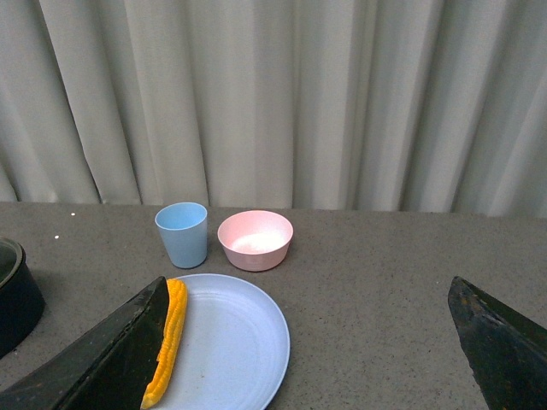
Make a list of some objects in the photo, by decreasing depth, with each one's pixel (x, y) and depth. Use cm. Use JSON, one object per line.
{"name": "pink bowl", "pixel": [252, 240], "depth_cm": 58.5}
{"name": "gray curtain", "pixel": [417, 105], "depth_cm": 58.1}
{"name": "blue cup", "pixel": [182, 226], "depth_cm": 54.8}
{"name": "black pot", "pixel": [21, 301], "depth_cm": 41.1}
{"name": "white plate", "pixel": [233, 352], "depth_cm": 39.6}

